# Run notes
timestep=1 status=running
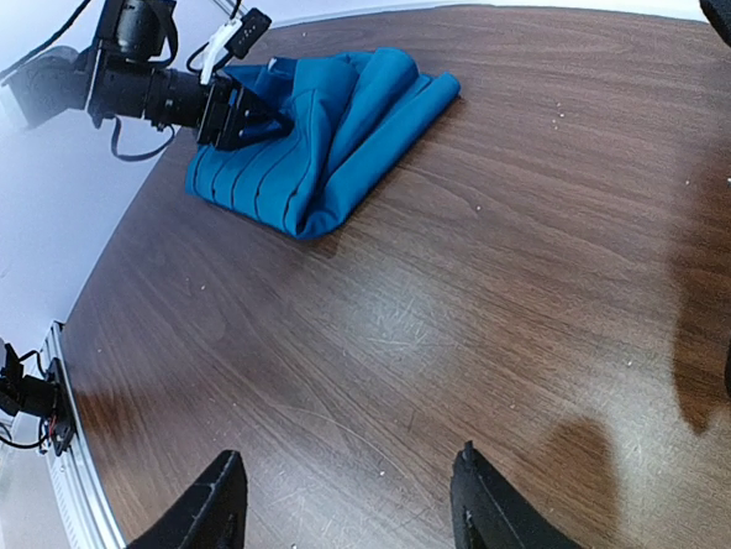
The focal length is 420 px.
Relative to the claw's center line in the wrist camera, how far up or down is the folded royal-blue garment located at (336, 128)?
Up 3.9 cm.
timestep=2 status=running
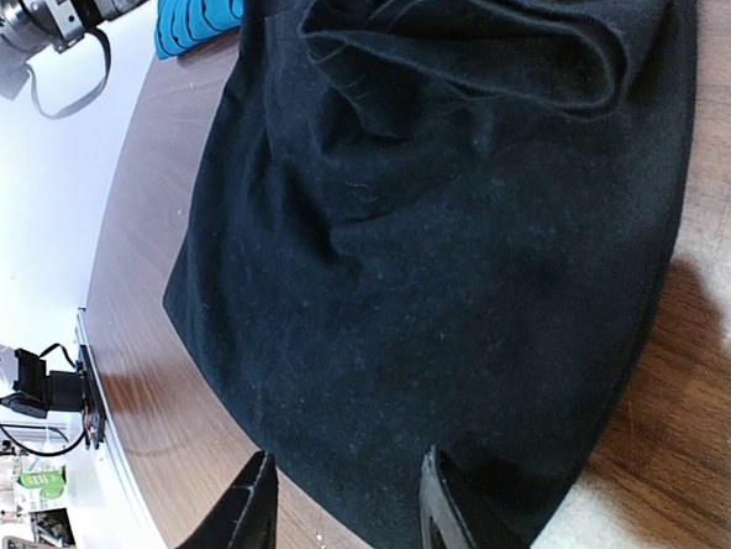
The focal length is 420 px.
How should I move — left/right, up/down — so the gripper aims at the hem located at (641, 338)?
Right 7.7 cm; up 3.0 cm.
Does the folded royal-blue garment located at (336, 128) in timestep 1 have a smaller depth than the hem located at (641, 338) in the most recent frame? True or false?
False.
